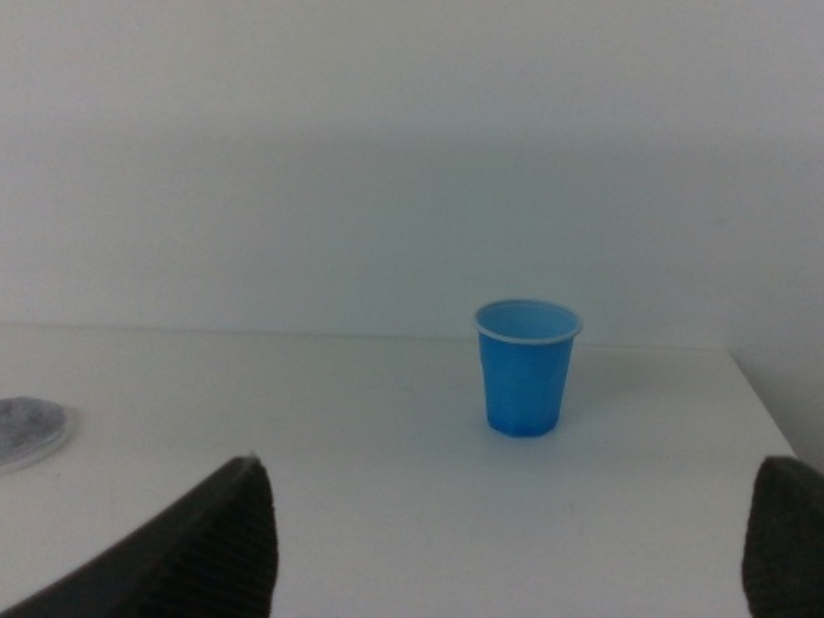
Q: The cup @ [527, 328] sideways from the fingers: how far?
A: To line the gripper up with the cup @ [527, 328], it needs to move 32 millimetres right.
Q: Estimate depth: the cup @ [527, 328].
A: The z-distance from the camera to the cup @ [527, 328] is 529 millimetres.
